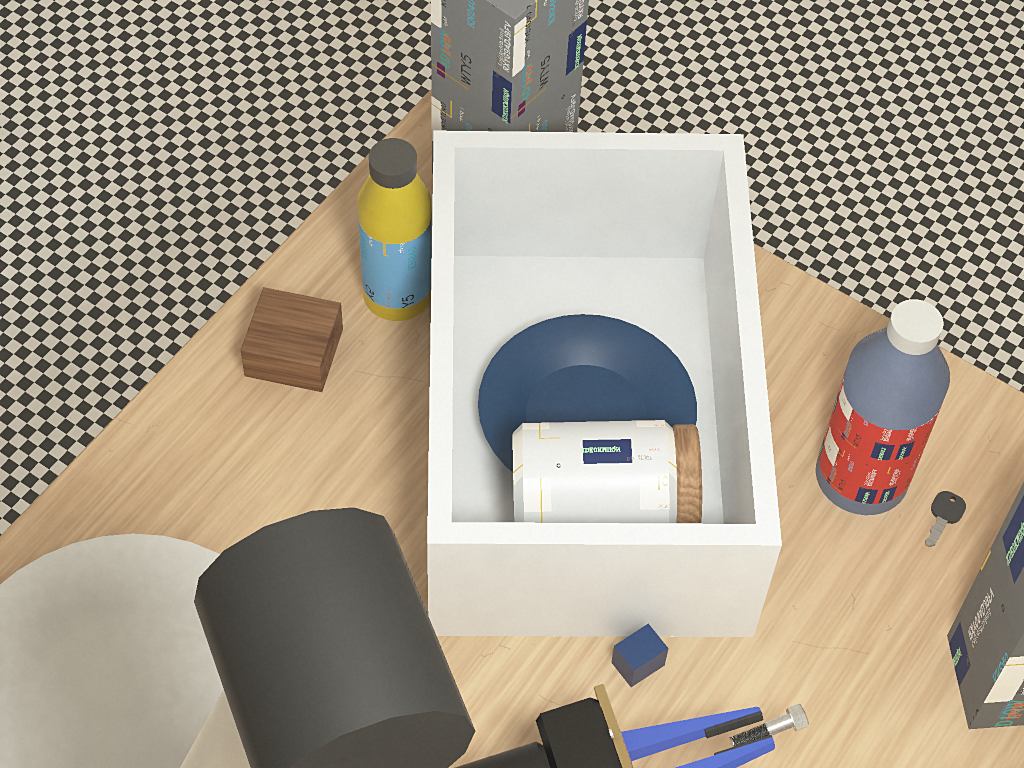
the bolt located at <774, 726> distance from the bottle located at <395, 233>: 0.406 m.
the bottle located at <395, 233> depth value: 1.252 m.
sensor-to-block located at <292, 339> distance: 1.286 m.
which farther the bolt located at <774, 726> vs the key located at <944, 514>: The key.
pixel <916, 151> depth: 2.570 m.
real distance the block located at <292, 339> to pixel <916, 151>: 1.474 m.
pixel <229, 705>/pixel <43, 743> closer to camera: Pixel <229, 705>.
closest to lens, pixel <708, 573> or pixel <595, 73>: Pixel <708, 573>.
